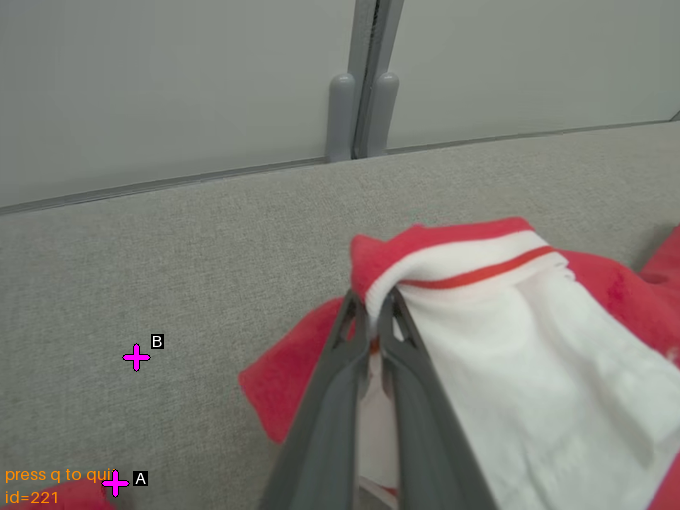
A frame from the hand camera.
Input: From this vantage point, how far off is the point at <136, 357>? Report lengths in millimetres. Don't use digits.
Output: One hundred eighty-one millimetres.
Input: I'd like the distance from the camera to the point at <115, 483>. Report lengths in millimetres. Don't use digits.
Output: One hundred fifty millimetres.
